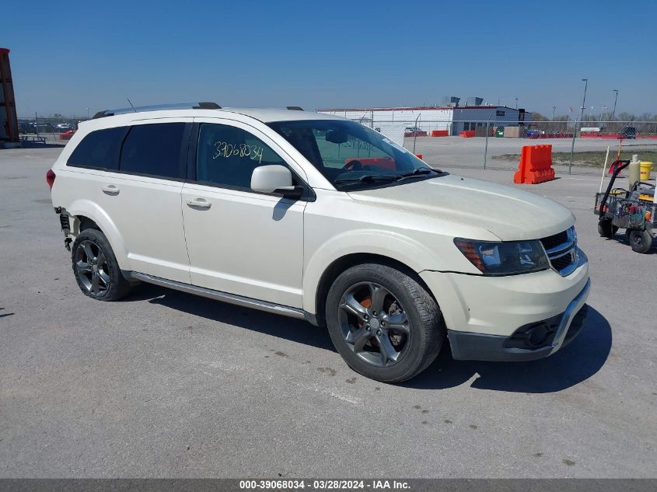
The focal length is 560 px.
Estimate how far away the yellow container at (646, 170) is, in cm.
920.3
